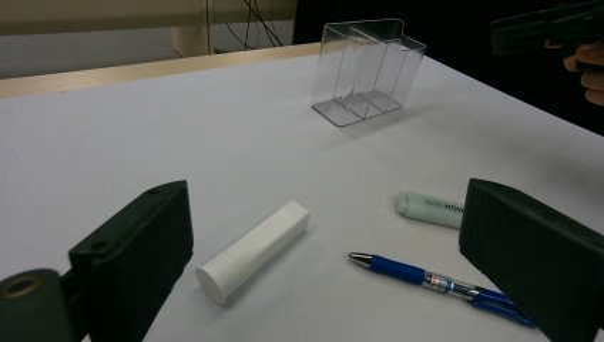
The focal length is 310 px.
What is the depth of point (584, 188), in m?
0.348
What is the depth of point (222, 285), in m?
0.184
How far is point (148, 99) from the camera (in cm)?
36.5
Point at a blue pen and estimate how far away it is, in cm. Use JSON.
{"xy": [487, 299], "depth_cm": 21.5}
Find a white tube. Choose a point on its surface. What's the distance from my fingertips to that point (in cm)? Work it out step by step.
Where the fingertips would meet: at (328, 191), depth ≈ 11.4 cm
White tube: at (234, 265), depth ≈ 19.2 cm
Forward = object depth - fingertip depth = 19.2 - 11.4 = 7.8 cm
Right of the fingertips ≈ -5.2 cm
Down from the fingertips ≈ 5.1 cm
Distance = √(forward² + right² + down²) = √(7.8² + (-5.2)² + 5.1²) = 10.7 cm
